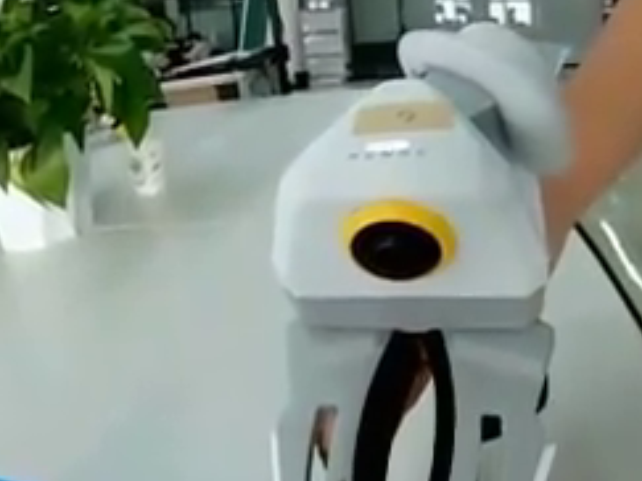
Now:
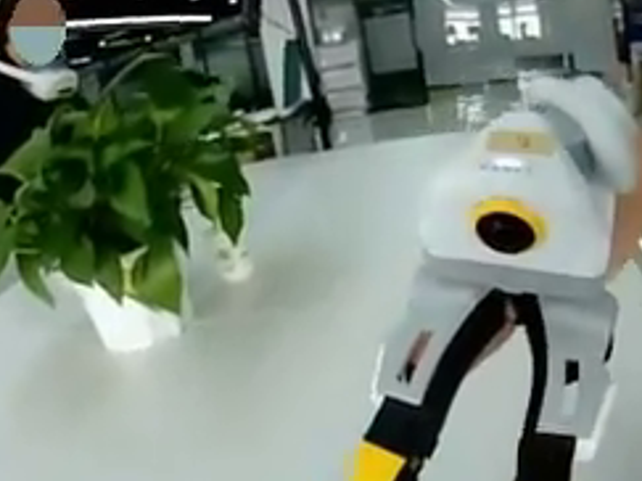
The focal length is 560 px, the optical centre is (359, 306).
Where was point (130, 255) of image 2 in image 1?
[25, 147]
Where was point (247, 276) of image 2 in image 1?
[157, 190]
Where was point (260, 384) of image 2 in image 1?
[128, 281]
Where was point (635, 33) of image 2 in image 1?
hidden
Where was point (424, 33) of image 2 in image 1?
[411, 7]
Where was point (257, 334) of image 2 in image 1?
[146, 239]
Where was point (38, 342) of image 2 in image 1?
out of view
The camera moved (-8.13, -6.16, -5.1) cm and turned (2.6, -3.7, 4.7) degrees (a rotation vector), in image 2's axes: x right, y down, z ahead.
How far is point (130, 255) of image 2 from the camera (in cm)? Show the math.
Match in image 1: (25, 147)
Lens distortion: too large to triangulate
Depth ≈ 56.5 cm
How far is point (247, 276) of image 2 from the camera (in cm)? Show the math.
Match in image 1: (157, 190)
Lens distortion: too large to triangulate
Depth ≈ 83.1 cm
